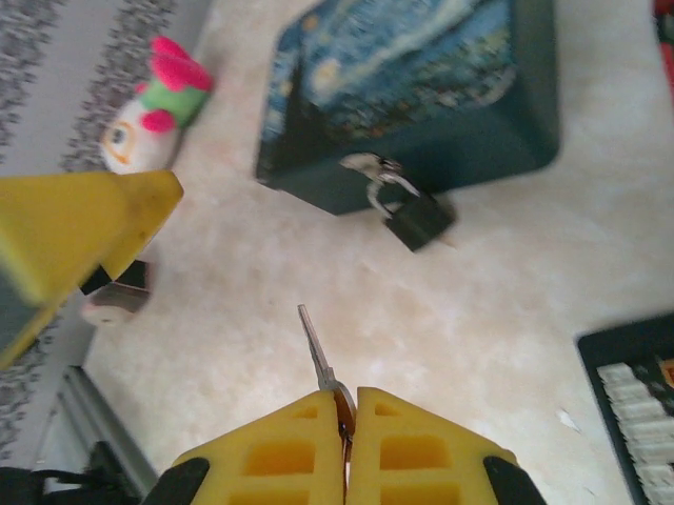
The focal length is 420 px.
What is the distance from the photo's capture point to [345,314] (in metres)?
0.289

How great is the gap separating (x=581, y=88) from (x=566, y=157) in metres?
0.039

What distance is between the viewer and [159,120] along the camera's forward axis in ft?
1.725

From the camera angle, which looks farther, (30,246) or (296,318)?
(296,318)

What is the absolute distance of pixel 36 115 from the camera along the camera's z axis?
0.577 meters

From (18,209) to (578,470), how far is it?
0.221 m

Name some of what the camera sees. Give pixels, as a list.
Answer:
- thin grey metal key (317,352)

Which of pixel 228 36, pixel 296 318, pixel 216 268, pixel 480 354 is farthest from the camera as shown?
pixel 228 36

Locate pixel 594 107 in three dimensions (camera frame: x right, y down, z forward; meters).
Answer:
(0.133, -0.077, 0.212)

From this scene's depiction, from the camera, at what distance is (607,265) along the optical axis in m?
0.189

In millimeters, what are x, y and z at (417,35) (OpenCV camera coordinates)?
(40, -111, 205)

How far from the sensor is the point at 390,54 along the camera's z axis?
0.216m

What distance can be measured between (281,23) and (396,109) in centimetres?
34.7

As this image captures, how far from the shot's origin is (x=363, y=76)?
22.6cm

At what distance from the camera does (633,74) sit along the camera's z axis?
203 mm

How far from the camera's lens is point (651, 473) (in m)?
0.148

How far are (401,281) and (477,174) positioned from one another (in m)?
0.080

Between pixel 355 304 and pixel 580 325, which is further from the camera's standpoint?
pixel 355 304
